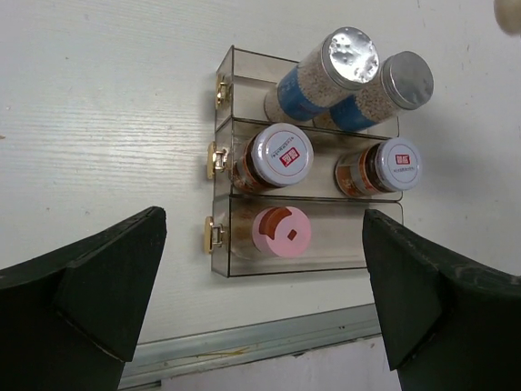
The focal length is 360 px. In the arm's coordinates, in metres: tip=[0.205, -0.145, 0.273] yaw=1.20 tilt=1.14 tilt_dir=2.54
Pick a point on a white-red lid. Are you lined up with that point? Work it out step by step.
White-red lid: at (283, 154)
Spot straight below the gripper: (162, 236)
Offset right in the picture: about 0.092 m
Offset up in the picture: about 0.076 m
Picture right, in the arm's axes = (cos(yaw), sin(yaw)) = (cos(1.20), sin(1.20)) = (0.362, 0.932)
Picture up, in the arm's axes = (-sin(yaw), cos(yaw)) = (-0.932, 0.362)
Move = offset right * picture right + offset up * picture up = 0.092 * (0.362, 0.932) + 0.076 * (-0.932, 0.362) = (-0.038, 0.113) m
New position = tip + move = (0.205, -0.145) + (-0.038, 0.113) = (0.167, -0.032) m
Length of the move = sqrt((-0.038)^2 + 0.113^2) = 0.119 m
Lined up (within 0.02 m)? 0.119 >= 0.02, so no
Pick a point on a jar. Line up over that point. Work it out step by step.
Jar: at (387, 167)
Spot straight below the gripper: (162, 236)
Offset right in the picture: about 0.219 m
Offset up in the picture: about 0.076 m
Picture right, in the arm's axes = (cos(yaw), sin(yaw)) = (cos(1.20), sin(1.20)) = (0.362, 0.932)
Picture up, in the arm's axes = (-sin(yaw), cos(yaw)) = (-0.932, 0.362)
Move = offset right * picture right + offset up * picture up = 0.219 * (0.362, 0.932) + 0.076 * (-0.932, 0.362) = (0.008, 0.232) m
New position = tip + move = (0.205, -0.145) + (0.008, 0.232) = (0.213, 0.087) m
Length of the move = sqrt(0.008^2 + 0.232^2) = 0.232 m
Lined up to begin with (within 0.02 m)? 0.232 >= 0.02, so no
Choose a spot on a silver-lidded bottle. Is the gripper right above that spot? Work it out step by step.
Silver-lidded bottle: at (402, 88)
Spot straight below the gripper: (162, 236)
Offset right in the picture: about 0.191 m
Offset up in the picture: about 0.140 m
Picture right, in the arm's axes = (cos(yaw), sin(yaw)) = (cos(1.20), sin(1.20)) = (0.362, 0.932)
Picture up, in the arm's axes = (-sin(yaw), cos(yaw)) = (-0.932, 0.362)
Move = offset right * picture right + offset up * picture up = 0.191 * (0.362, 0.932) + 0.140 * (-0.932, 0.362) = (-0.061, 0.229) m
New position = tip + move = (0.205, -0.145) + (-0.061, 0.229) = (0.144, 0.084) m
Length of the move = sqrt((-0.061)^2 + 0.229^2) = 0.237 m
Lined up (within 0.02 m)? 0.237 >= 0.02, so no
